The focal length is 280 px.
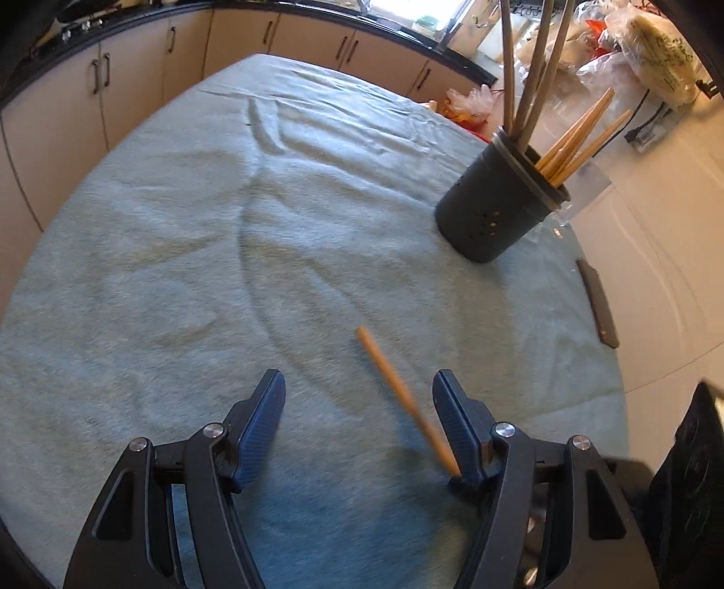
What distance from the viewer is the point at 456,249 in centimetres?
22.4

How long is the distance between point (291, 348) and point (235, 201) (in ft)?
0.339

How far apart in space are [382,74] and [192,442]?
1.480 metres

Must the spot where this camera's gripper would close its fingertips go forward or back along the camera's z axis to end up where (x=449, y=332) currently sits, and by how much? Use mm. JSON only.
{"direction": "forward", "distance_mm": 50}

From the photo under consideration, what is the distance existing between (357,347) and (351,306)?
0.025m

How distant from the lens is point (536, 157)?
18.6 centimetres

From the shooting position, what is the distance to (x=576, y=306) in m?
0.300

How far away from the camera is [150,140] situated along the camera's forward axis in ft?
0.502

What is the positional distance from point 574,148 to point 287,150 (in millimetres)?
253

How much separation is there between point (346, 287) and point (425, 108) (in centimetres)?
43.7

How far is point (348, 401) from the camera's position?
13.3 centimetres

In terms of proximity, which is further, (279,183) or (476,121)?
(476,121)

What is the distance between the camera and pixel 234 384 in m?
0.115

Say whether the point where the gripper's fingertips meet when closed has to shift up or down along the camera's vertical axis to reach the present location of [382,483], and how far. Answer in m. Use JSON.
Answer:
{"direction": "down", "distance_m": 0.057}

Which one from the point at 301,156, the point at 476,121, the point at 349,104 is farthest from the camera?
the point at 476,121

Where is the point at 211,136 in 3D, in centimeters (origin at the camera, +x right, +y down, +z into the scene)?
(-12.5, -14.0, 18.0)

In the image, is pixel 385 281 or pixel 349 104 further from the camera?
pixel 349 104

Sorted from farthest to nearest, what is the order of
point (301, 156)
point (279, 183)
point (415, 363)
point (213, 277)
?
point (301, 156), point (279, 183), point (415, 363), point (213, 277)

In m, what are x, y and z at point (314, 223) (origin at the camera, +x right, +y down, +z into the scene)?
(-0.030, -0.052, 0.178)

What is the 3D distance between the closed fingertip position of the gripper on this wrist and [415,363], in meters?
0.044

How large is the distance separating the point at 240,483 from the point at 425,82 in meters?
1.511

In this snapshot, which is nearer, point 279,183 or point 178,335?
point 178,335

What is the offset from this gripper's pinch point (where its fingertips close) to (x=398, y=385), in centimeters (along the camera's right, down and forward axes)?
(2.1, 1.0, 1.4)

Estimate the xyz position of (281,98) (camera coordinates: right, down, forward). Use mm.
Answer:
(-91, -234, 248)

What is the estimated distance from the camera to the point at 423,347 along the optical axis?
0.549 feet

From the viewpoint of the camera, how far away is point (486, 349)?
0.620ft

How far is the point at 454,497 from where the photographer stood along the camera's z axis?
126mm
